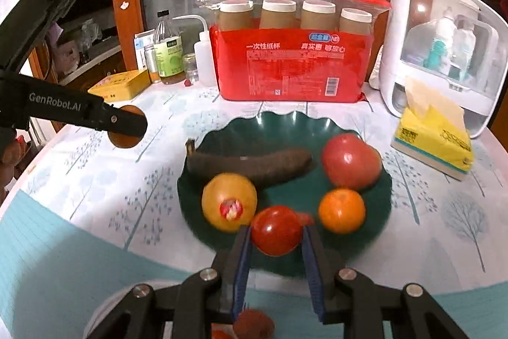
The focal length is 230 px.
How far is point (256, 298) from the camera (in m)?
0.174
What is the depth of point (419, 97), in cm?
28.8
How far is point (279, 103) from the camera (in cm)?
41.9
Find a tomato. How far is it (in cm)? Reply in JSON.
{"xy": [276, 228], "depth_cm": 11.4}
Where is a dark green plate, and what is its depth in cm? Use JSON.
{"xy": [270, 132], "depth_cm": 32.5}
